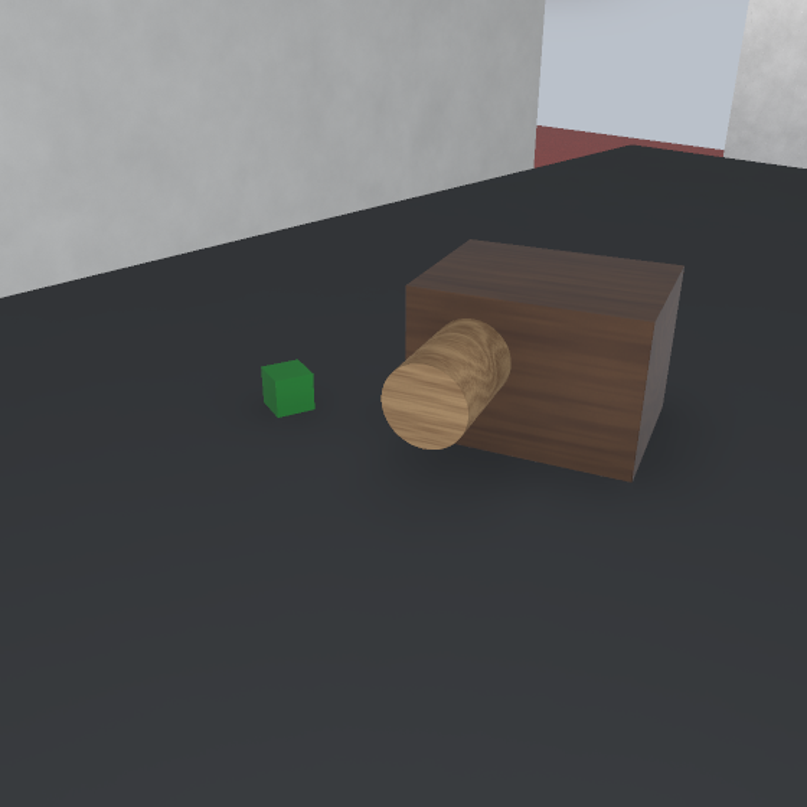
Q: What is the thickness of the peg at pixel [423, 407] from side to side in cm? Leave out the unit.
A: 3.5
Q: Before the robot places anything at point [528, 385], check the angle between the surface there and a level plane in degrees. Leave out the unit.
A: 90
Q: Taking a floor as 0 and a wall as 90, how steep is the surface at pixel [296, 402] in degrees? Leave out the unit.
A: 90
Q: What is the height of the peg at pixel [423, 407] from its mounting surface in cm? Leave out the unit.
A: 5.0
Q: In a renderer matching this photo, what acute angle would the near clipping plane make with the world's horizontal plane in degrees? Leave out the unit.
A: 63
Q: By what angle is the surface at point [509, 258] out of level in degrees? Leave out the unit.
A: 0
